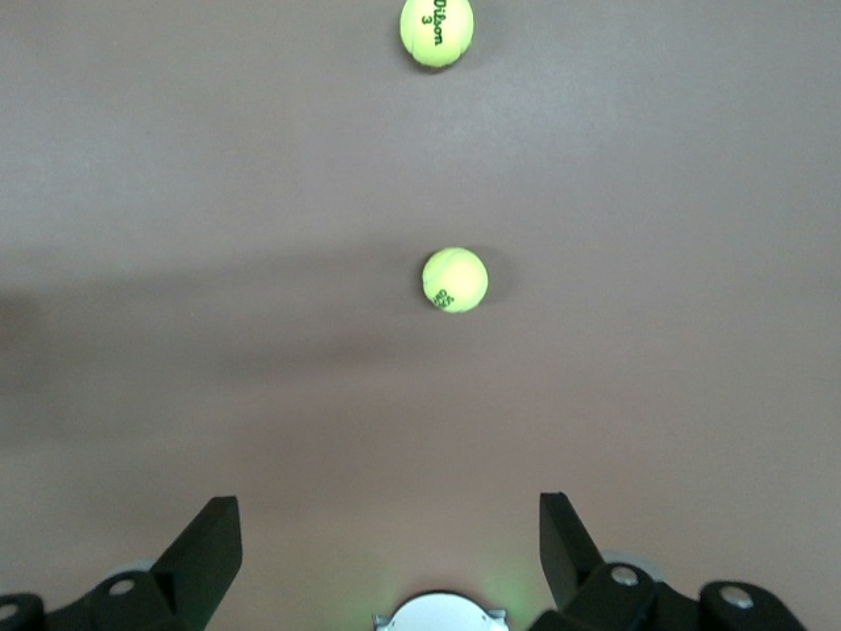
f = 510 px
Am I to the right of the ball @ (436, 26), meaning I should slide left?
Nope
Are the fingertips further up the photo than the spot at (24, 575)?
Yep.
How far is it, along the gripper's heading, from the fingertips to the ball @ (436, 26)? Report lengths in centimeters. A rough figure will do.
About 32 centimeters, forward only.
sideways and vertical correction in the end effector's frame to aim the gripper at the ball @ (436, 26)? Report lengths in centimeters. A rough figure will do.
It's 3 centimeters right and 28 centimeters up in the gripper's frame.
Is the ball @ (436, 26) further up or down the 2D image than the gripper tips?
In the 2D image, the ball @ (436, 26) appears further up.
